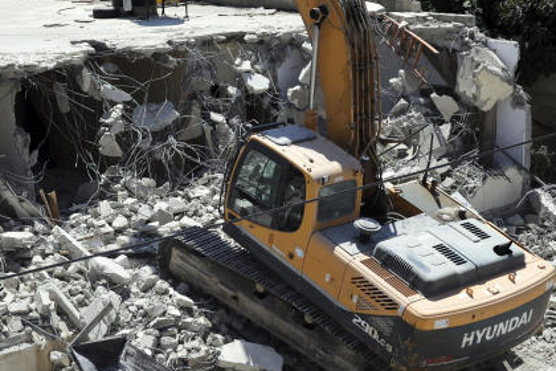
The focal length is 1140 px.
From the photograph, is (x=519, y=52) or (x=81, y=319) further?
(x=519, y=52)

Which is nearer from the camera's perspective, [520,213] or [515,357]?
[515,357]

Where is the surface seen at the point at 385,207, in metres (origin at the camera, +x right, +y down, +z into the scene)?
(1.26, 0.26, 13.64)

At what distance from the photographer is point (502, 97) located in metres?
17.3

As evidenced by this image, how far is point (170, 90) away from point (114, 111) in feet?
6.00

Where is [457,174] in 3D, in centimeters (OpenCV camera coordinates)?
(260, -16, 1708)

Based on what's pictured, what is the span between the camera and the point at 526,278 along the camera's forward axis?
12.5 meters

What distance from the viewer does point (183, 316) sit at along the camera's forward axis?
13.6 metres

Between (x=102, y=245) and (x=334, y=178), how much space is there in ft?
11.8

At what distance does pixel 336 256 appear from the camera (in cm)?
1236

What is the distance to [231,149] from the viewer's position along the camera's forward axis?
54.9ft

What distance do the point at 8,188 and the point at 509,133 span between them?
24.6ft

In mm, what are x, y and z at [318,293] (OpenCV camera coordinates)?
(436, 1182, 12645)

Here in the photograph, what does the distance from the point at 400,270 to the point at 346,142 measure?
2144 mm

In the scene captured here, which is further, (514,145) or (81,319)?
(514,145)

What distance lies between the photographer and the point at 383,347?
39.3ft

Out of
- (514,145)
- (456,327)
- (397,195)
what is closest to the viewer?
(456,327)

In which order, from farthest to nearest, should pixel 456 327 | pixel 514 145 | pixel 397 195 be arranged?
pixel 514 145
pixel 397 195
pixel 456 327

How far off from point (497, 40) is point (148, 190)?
19.4ft

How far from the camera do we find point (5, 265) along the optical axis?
14.0 meters

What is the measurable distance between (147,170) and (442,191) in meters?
4.24

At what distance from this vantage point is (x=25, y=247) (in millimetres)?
14201

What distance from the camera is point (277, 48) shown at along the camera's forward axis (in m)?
18.1
